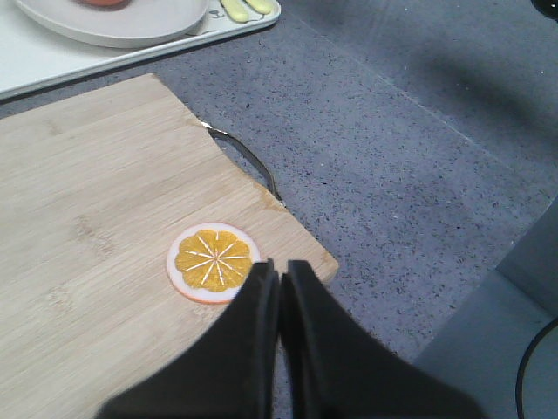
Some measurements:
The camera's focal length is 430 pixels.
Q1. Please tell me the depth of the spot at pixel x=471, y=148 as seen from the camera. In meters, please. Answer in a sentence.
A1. From where the picture was taken, the spot at pixel x=471, y=148 is about 0.412 m away.

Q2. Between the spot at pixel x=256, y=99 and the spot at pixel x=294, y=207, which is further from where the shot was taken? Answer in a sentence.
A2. Of the spot at pixel x=294, y=207 and the spot at pixel x=256, y=99, the one sitting further away is the spot at pixel x=256, y=99.

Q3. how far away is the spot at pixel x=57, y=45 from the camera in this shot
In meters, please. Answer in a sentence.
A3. The photo places the spot at pixel x=57, y=45 at a depth of 0.402 m.

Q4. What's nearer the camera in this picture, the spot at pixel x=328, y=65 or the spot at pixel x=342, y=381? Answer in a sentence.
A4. Looking at the spot at pixel x=328, y=65 and the spot at pixel x=342, y=381, the camera sits closer to the spot at pixel x=342, y=381.

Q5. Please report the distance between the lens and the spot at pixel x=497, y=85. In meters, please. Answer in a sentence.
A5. The estimated depth of the spot at pixel x=497, y=85 from the camera is 0.493 m.

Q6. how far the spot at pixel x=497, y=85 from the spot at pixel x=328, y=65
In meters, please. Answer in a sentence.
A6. The actual distance between the spot at pixel x=497, y=85 and the spot at pixel x=328, y=65 is close to 0.199 m.

